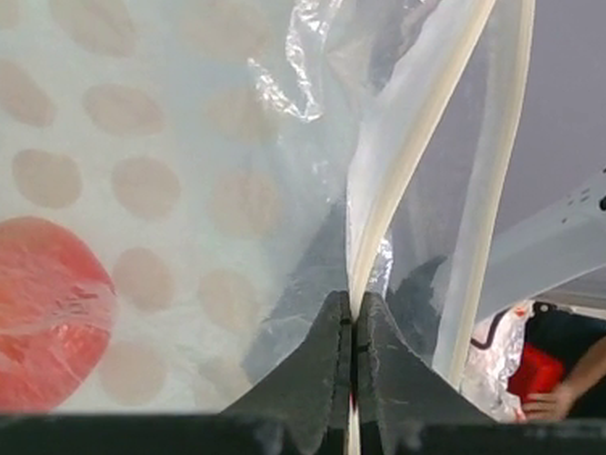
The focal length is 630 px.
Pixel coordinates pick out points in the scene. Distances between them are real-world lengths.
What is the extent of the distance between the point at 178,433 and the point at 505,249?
1.682 feet

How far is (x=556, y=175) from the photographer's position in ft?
2.725

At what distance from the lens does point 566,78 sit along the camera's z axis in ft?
2.410

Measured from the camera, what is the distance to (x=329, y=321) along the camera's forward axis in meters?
0.123

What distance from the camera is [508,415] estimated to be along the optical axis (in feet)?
3.216

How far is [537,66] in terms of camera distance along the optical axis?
29.16 inches

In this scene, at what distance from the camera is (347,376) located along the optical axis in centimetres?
9.8

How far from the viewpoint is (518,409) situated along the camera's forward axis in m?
0.948

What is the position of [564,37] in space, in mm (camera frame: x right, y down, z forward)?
(301, -220, 704)

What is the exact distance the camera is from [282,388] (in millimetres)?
90

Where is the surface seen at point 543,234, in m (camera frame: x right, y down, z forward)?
(0.190, 0.005, 0.487)

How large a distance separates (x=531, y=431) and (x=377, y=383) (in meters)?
0.059

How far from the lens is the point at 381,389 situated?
8.8cm

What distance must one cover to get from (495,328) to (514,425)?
38.05 inches

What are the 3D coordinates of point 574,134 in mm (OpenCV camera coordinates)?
(346, -120, 780)
